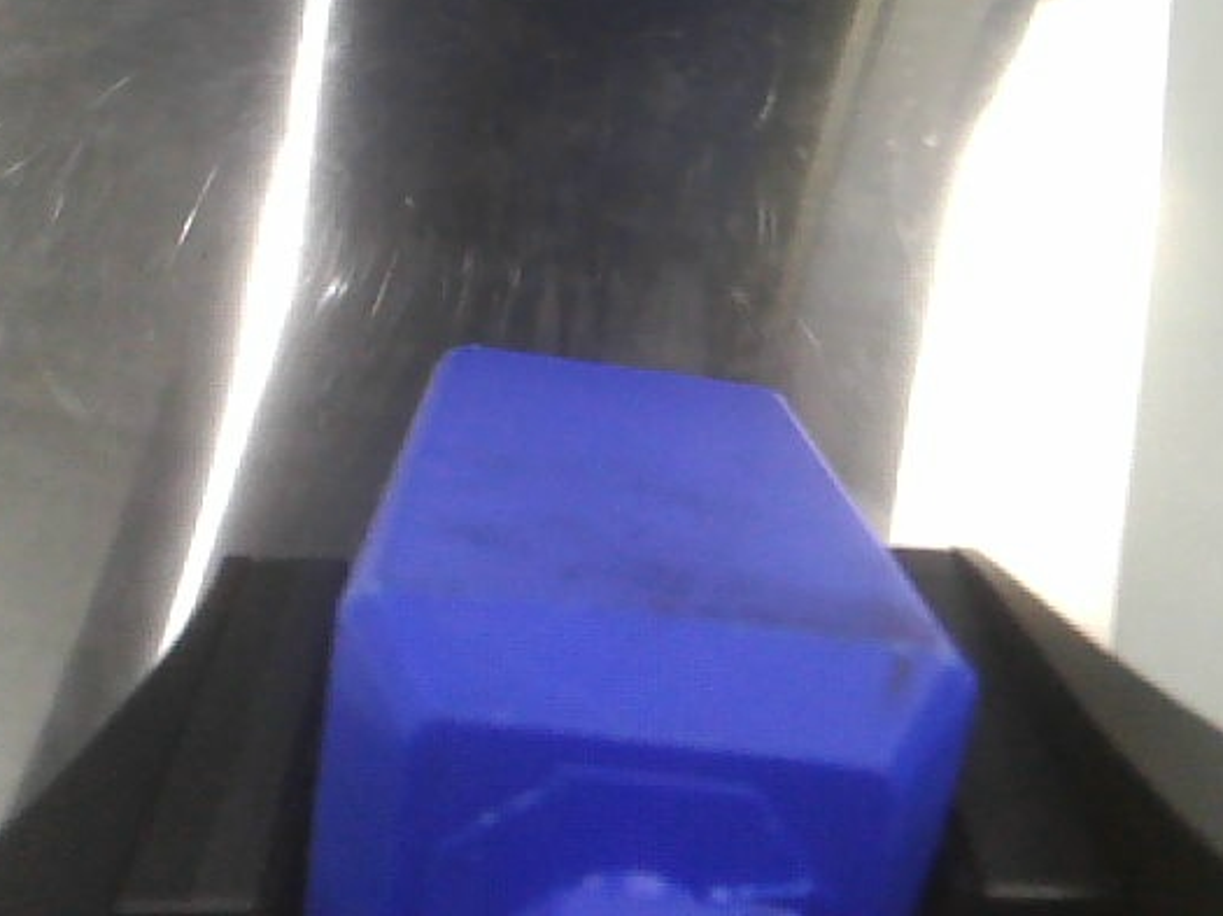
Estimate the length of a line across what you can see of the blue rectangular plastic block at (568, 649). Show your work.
Actual size ≈ 4.2 cm
Opposite edges: (338, 625), (972, 692)
Apparent size = √((972 − 338)² + (692 − 625)²) = 638 px
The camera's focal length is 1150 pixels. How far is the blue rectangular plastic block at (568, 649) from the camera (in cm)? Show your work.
Distance from the camera = focal length × actual size ÷ apparent size = 1150 × 4.2 ÷ 638 = 7.6 cm
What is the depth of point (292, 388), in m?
0.258
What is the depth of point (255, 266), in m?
0.266
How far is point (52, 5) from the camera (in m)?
0.284
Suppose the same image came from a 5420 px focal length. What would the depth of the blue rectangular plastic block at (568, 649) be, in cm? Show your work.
Distance from the camera = focal length × actual size ÷ apparent size = 5420 × 4.2 ÷ 638 = 35.7 cm
